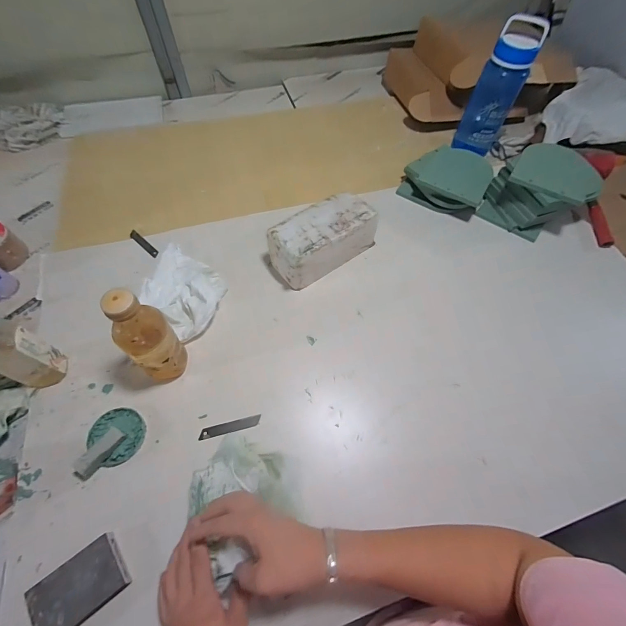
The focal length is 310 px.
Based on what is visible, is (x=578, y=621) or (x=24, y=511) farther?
(x=24, y=511)

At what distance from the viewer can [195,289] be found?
56.0 centimetres

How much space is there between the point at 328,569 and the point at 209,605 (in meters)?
0.140

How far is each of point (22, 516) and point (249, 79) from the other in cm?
122.8

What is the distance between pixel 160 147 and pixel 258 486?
31.94 inches

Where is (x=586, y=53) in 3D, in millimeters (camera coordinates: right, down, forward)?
(911, -863, 1038)

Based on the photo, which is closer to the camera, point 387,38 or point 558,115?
point 558,115

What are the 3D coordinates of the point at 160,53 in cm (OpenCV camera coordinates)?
(-44.6, -76.1, 91.4)

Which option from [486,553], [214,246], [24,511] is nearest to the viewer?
[486,553]

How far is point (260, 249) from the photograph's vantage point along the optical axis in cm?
68.2

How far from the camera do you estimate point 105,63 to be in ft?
2.968

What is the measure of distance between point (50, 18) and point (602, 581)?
4.873 ft

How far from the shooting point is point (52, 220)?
0.785 meters

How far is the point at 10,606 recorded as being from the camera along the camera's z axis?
1.328 ft

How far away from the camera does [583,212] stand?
0.753m

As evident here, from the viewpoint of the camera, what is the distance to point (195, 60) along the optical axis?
0.949m

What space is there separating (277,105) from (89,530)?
1206mm

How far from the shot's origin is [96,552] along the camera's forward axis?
1.358 feet

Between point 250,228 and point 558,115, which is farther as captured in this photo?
point 558,115

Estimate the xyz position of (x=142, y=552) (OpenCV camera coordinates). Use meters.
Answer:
(-0.239, 0.336, 0.437)

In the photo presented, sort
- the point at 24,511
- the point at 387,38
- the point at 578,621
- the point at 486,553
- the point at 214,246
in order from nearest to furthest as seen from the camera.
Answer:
the point at 578,621, the point at 486,553, the point at 24,511, the point at 214,246, the point at 387,38

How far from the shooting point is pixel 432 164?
0.767 metres

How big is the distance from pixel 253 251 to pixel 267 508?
48.9 cm
